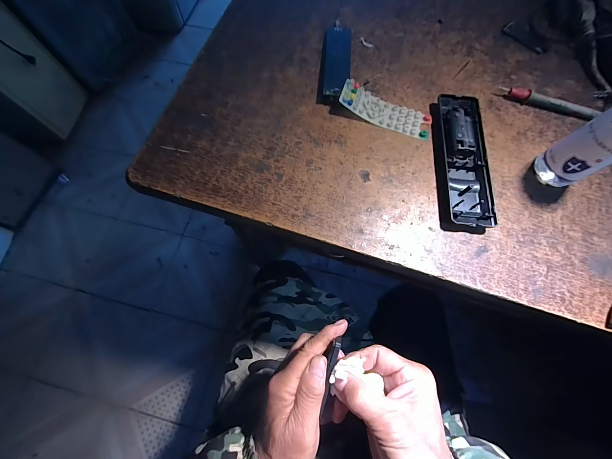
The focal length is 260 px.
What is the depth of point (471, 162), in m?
0.242
